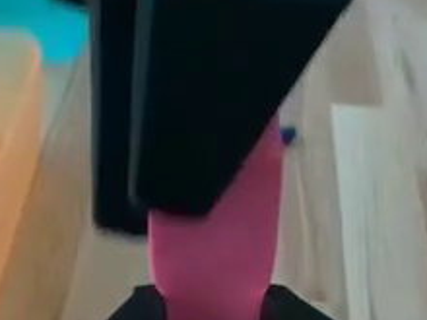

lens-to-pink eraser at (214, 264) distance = 99 millimeters.
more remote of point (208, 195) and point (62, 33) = Point (62, 33).
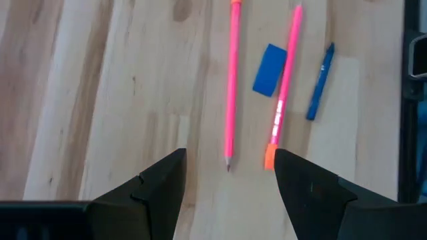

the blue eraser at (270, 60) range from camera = 219 millimeters.
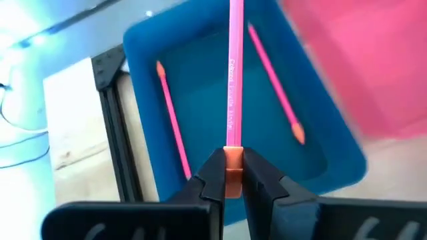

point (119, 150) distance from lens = 288 millimeters.
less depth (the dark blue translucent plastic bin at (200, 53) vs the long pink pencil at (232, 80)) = The long pink pencil.
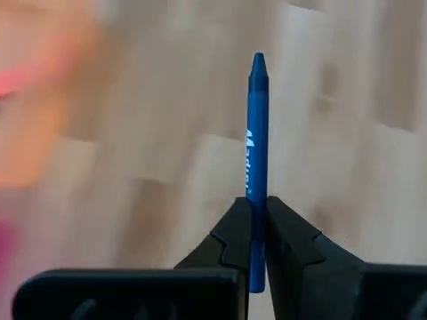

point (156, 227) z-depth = 228 millimeters.
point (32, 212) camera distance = 237 millimeters.
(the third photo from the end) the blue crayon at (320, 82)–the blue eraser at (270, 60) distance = 57 millimeters.
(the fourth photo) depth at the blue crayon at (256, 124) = 94 millimeters.
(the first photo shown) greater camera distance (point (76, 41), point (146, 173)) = Point (76, 41).
